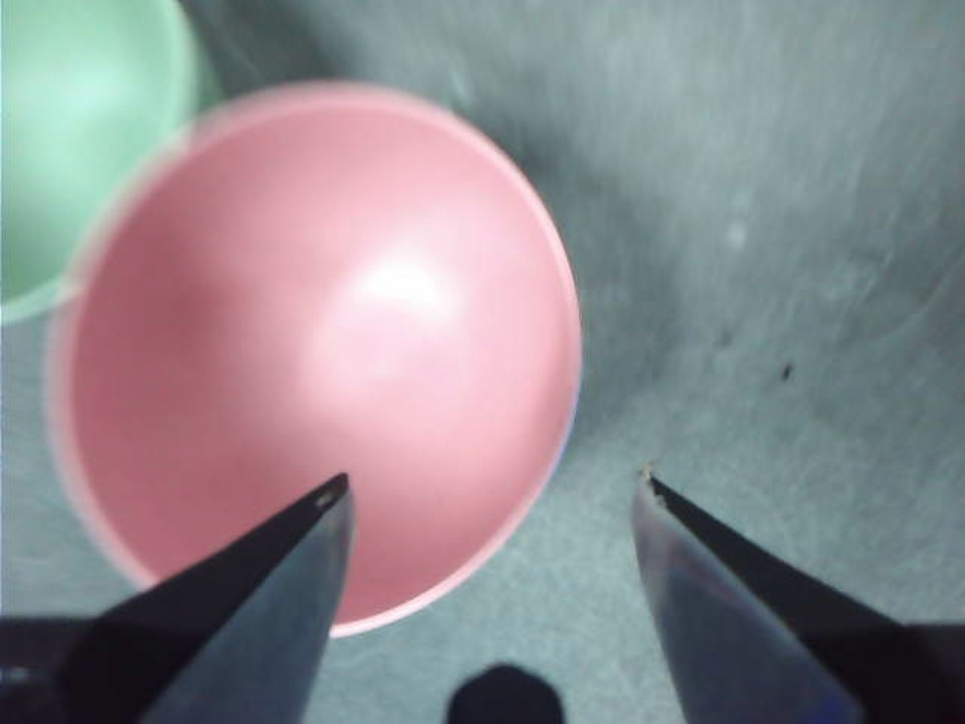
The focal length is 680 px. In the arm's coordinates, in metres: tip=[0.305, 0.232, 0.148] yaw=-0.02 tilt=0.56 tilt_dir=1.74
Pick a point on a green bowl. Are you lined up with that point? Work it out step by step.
Green bowl: pixel (106, 76)
Where the gripper would land: (529, 489)
Offset right in the image: about -0.179 m
Offset up in the image: about 0.171 m
Image right, in the arm's axes = (cos(yaw), sin(yaw)) = (cos(-0.02), sin(-0.02)) = (1.000, -0.020)
Image up, in the arm's axes = (-sin(yaw), cos(yaw)) = (0.020, 1.000)
Move = offset right * image right + offset up * image up = -0.179 * (1.000, -0.020) + 0.171 * (0.020, 1.000) = (-0.176, 0.175) m
Target = tip + move = (0.305, 0.232) + (-0.176, 0.175) = (0.129, 0.407) m
Distance to move = sqrt((-0.176)^2 + 0.175^2) = 0.248 m
Lined up (within 0.02 m)? 0.248 >= 0.02, so no
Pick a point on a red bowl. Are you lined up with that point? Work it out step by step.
Red bowl: pixel (333, 290)
Where the gripper would land: (529, 489)
Offset right in the image: about -0.070 m
Offset up in the image: about 0.071 m
Image right, in the arm's axes = (cos(yaw), sin(yaw)) = (cos(-0.02), sin(-0.02)) = (1.000, -0.020)
Image up, in the arm's axes = (-sin(yaw), cos(yaw)) = (0.020, 1.000)
Move = offset right * image right + offset up * image up = -0.070 * (1.000, -0.020) + 0.071 * (0.020, 1.000) = (-0.069, 0.072) m
Target = tip + move = (0.305, 0.232) + (-0.069, 0.072) = (0.236, 0.304) m
Distance to move = sqrt((-0.069)^2 + 0.072^2) = 0.100 m
Lined up (within 0.02 m)? 0.100 >= 0.02, so no
